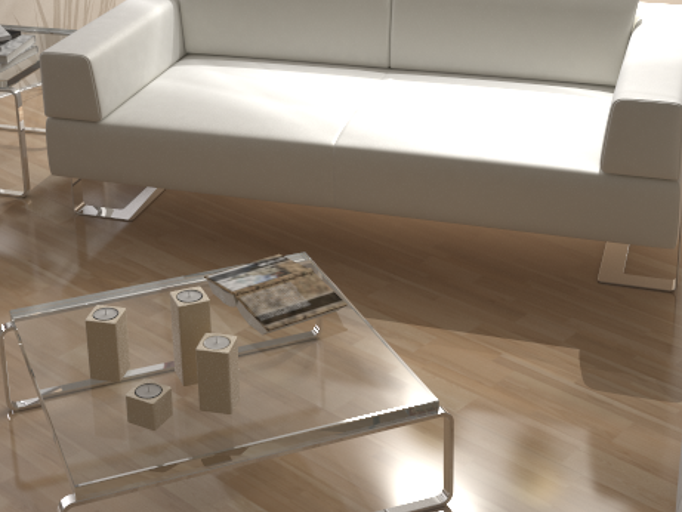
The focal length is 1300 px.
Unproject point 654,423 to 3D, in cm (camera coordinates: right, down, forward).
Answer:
(68, 36, 302)

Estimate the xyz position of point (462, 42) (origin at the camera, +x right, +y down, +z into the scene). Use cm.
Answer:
(37, -64, 390)

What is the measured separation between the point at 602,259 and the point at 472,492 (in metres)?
1.12

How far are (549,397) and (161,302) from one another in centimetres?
91

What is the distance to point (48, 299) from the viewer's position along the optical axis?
3526mm

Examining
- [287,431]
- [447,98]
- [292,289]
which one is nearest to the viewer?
[287,431]

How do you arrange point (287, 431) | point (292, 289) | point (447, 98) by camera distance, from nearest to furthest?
point (287, 431), point (292, 289), point (447, 98)

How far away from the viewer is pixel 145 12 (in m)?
3.97

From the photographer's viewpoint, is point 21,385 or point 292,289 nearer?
point 292,289

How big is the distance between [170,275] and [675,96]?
1.43 meters

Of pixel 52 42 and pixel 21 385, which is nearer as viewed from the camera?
pixel 21 385

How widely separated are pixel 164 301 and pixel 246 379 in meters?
0.39

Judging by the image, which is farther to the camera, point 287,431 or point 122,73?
point 122,73

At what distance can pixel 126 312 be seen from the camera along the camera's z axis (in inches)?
116

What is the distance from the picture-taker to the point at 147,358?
9.11 ft

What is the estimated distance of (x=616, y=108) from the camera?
3223 millimetres

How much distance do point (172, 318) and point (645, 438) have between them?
1.07 metres

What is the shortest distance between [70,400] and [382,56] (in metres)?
1.76

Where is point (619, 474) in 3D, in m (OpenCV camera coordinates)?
(0.57, 0.44, 2.86)

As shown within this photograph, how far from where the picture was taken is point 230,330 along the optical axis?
113 inches

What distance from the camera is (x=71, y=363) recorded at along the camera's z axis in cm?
276

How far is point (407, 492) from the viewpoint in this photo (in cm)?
280

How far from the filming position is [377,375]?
107 inches
